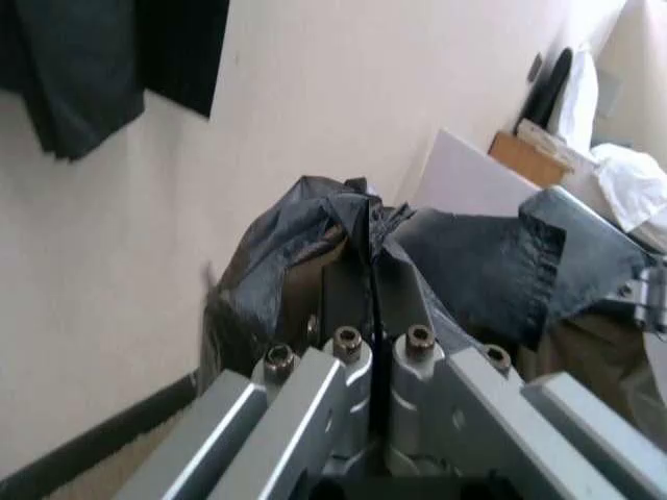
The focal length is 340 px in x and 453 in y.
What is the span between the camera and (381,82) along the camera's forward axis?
0.614 m

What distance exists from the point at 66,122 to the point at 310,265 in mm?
216

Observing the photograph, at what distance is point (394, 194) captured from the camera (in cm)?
89.3

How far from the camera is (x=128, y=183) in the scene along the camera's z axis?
1.105ft

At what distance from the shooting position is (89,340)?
37.7 centimetres

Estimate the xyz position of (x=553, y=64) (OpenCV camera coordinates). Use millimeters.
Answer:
(1176, -740, 1761)

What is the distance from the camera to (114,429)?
0.460 metres

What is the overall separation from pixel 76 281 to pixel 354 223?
13.38 inches

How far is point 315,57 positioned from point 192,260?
0.265m

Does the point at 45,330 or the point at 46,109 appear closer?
the point at 46,109

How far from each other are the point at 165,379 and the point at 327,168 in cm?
36.6

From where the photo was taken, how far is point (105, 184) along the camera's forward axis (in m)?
0.321

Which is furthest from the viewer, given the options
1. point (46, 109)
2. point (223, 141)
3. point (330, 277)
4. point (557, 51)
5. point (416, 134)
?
point (557, 51)

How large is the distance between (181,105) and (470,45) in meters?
0.797

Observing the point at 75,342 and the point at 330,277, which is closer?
the point at 330,277

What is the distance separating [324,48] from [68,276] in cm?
36.6

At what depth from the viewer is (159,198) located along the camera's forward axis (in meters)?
0.370

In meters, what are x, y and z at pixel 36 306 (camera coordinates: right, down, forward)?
(-0.282, 0.040, 0.318)

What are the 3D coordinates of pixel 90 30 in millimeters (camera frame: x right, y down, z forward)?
(-167, -114, 230)

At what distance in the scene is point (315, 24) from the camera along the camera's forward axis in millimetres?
432

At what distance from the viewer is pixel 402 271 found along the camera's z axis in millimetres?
124

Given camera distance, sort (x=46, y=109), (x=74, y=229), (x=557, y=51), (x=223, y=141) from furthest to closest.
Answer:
(x=557, y=51)
(x=223, y=141)
(x=74, y=229)
(x=46, y=109)

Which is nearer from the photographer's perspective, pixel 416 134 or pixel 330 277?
pixel 330 277
